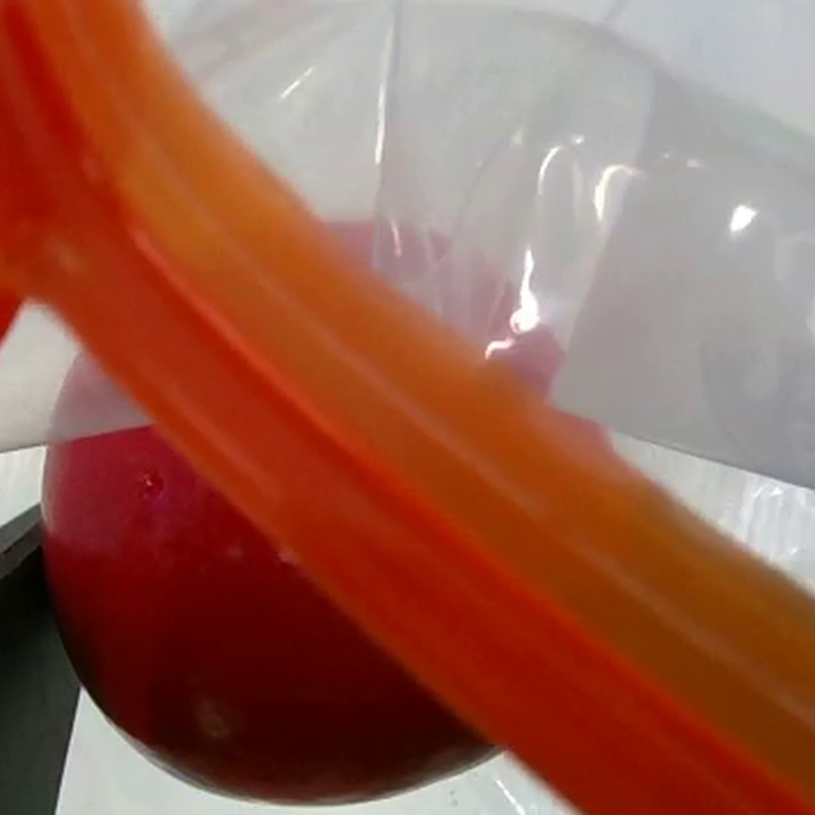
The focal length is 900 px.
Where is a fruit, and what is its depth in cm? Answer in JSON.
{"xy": [207, 642], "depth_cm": 9.7}
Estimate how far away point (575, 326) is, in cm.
29.7
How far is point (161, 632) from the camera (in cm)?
9.7
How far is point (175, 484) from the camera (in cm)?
10.0
